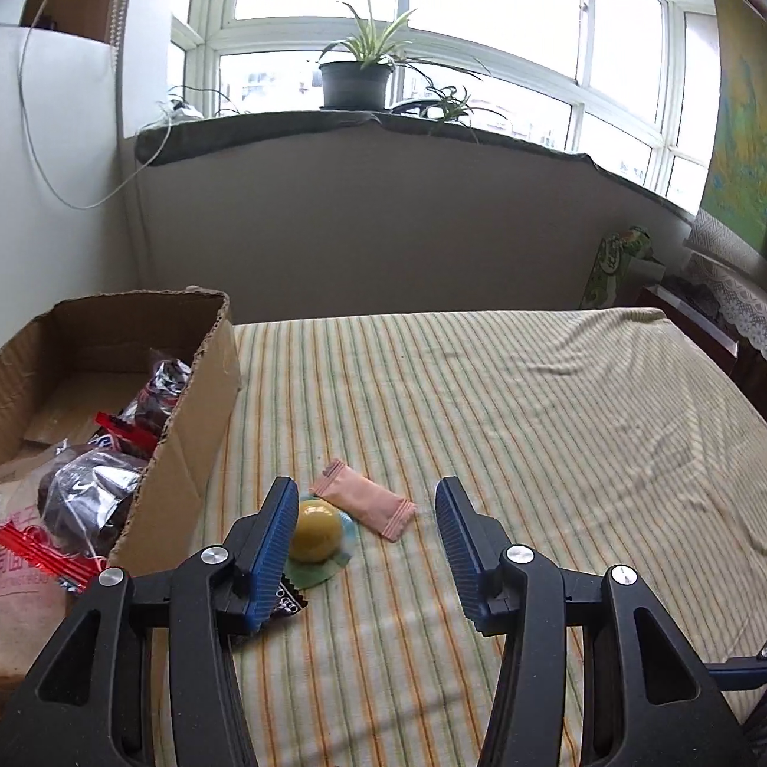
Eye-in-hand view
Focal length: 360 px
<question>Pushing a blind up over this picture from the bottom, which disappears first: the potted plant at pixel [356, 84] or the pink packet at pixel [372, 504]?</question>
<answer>the pink packet</answer>
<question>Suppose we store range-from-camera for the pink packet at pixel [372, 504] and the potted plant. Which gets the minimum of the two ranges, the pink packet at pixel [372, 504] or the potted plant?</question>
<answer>the pink packet</answer>
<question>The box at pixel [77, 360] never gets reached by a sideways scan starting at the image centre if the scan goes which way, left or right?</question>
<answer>right</answer>
